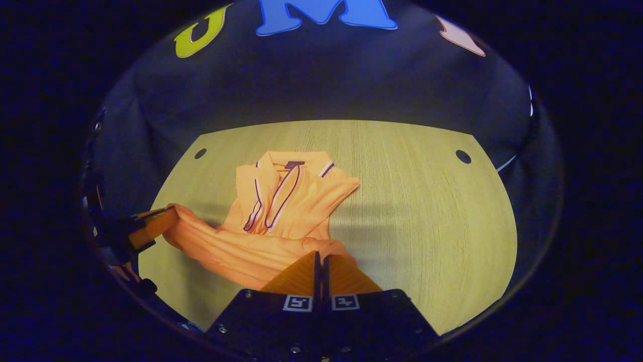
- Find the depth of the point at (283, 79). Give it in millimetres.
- 353 millimetres
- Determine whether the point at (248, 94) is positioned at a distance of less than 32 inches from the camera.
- Yes
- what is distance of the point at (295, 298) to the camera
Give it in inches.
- 2.5 inches
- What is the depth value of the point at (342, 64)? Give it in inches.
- 11.8 inches
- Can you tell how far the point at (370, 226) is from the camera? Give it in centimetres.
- 24.6 centimetres
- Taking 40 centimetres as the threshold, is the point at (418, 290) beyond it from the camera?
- No
